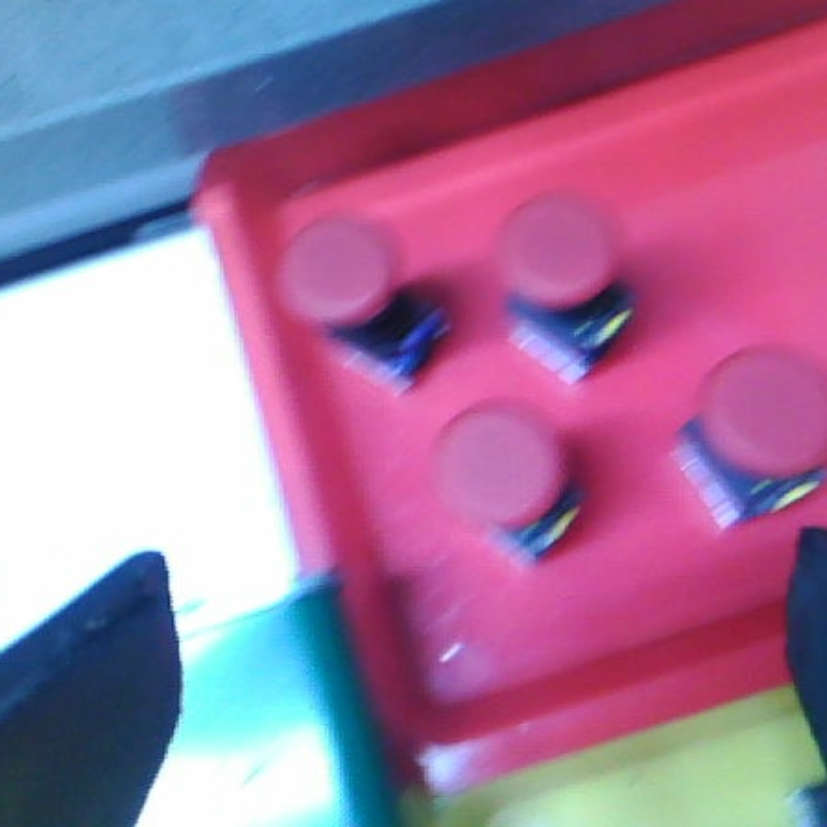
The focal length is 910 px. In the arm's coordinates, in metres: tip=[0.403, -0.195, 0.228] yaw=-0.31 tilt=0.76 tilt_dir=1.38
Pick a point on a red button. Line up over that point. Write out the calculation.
Red button: pixel (499, 458)
Where the gripper would land: (561, 689)
Gap right in the image ≈ -0.012 m
Gap up in the image ≈ 0.058 m
Image right, in the arm's axes = (cos(yaw), sin(yaw)) = (cos(-0.31), sin(-0.31)) = (0.952, -0.305)
Image up, in the arm's axes = (-sin(yaw), cos(yaw)) = (0.305, 0.952)
Move = gap right × image right + gap up × image up = -0.012 × (0.952, -0.305) + 0.058 × (0.305, 0.952) = (0.006, 0.059) m
Target = tip + move = (0.403, -0.195) + (0.006, 0.059) = (0.409, -0.136) m
Distance to move = √(0.006² + 0.059²) = 0.059 m
Lined up before the move (within 0.02 m)? 0.059 ≥ 0.02, so no
